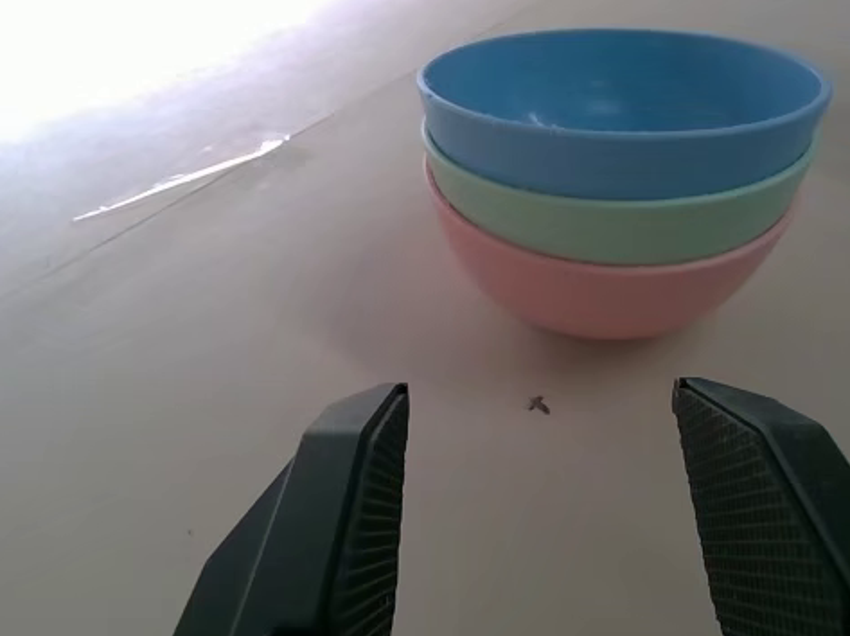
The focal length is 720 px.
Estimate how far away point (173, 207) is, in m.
0.324
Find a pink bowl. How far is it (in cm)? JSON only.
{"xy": [579, 299], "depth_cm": 21.2}
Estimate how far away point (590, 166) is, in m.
0.185
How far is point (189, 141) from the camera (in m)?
0.372
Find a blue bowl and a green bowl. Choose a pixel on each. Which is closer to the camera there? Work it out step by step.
Blue bowl: pixel (595, 114), depth ≈ 28.3 cm
Green bowl: pixel (696, 227), depth ≈ 19.5 cm
Depths: 19.5 < 28.3
Answer: green bowl
